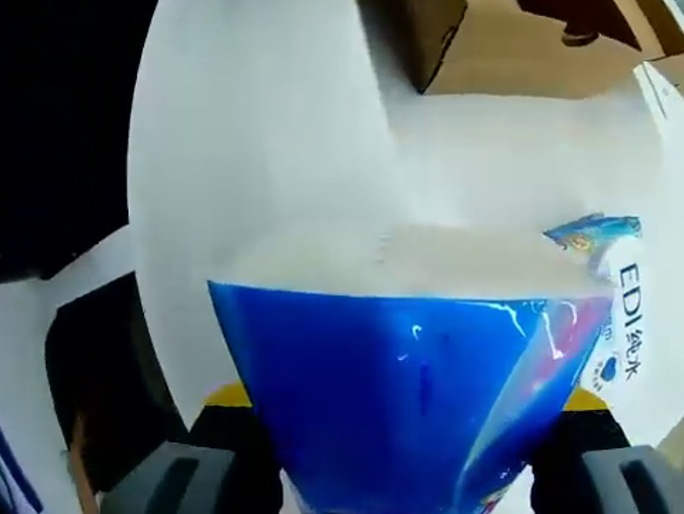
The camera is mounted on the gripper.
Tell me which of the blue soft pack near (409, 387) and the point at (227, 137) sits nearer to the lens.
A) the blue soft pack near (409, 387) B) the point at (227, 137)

A

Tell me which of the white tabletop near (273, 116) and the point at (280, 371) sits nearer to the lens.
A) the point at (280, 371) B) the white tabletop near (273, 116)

A

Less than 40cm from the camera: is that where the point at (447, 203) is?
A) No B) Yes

B

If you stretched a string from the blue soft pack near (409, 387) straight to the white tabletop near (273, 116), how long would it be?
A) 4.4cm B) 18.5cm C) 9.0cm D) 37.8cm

B

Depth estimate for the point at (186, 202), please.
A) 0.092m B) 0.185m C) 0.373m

B

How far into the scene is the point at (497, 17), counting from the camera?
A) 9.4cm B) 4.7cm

A

